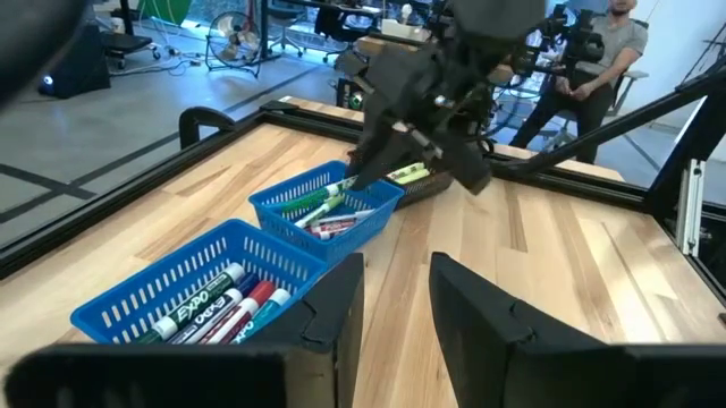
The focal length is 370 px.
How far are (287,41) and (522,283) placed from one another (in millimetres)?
5109

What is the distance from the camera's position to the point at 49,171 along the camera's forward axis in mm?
1981

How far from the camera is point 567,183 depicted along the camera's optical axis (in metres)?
0.642

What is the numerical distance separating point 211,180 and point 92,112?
2.913m

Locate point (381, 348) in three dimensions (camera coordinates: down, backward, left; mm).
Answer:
(124, -324, -14)

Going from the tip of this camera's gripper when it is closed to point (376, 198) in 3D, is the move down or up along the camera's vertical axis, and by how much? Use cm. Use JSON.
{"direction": "up", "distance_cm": 3.0}

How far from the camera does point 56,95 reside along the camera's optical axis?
2.855 meters

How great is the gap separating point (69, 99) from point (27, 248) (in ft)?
11.014

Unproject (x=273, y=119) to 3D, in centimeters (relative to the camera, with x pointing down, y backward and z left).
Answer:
(-17.5, -73.1, 18.2)

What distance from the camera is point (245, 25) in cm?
413.2

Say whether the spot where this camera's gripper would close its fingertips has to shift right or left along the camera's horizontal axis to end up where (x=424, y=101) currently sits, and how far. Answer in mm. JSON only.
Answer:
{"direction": "right", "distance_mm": 41}

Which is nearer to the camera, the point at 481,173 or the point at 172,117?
the point at 481,173

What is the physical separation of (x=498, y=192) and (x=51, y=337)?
1.927ft

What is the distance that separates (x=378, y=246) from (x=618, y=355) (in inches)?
16.10

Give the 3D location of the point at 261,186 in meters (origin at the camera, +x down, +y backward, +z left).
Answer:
(-0.030, -0.525, 0.148)

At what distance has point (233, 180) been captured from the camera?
1.738 ft

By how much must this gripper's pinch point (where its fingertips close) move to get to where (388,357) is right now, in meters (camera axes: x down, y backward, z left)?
(0.111, -0.207, -0.010)

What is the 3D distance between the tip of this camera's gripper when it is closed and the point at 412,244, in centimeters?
35.5

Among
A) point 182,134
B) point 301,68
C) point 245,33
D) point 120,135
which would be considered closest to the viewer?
point 182,134

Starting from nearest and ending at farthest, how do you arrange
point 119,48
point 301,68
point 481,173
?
point 481,173, point 119,48, point 301,68

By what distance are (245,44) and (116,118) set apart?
6.276ft

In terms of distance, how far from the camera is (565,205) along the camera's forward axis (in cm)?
60.7

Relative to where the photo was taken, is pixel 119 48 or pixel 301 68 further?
pixel 301 68

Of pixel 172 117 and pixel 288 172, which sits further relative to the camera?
pixel 172 117

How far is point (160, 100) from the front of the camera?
10.150 ft

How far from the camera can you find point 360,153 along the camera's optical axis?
35.4 cm

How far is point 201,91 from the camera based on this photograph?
11.225 feet
